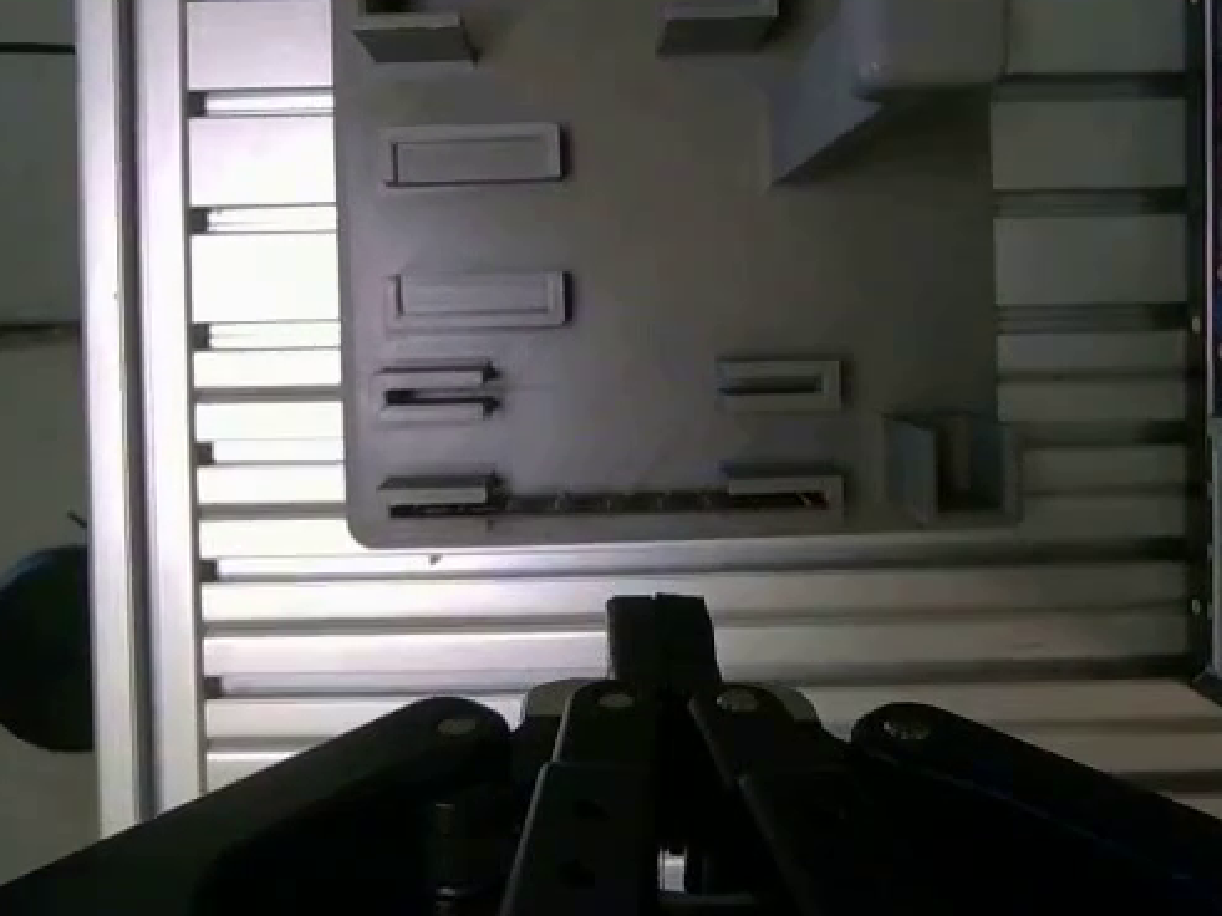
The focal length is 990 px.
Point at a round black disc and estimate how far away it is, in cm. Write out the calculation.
Position in the image: (31, 633)
Endpoints: (28, 557), (33, 744)
Size in pixels = sqrt((33 - 28)^2 + (744 - 557)^2) = 187 px
Physical size: about 21.3 cm
Depth = focal length * physical size / size in pixels = 990 * 21.3 / 187 = 112.8 cm
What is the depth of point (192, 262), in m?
0.33
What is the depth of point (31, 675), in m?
1.12
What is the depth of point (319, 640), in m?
0.33
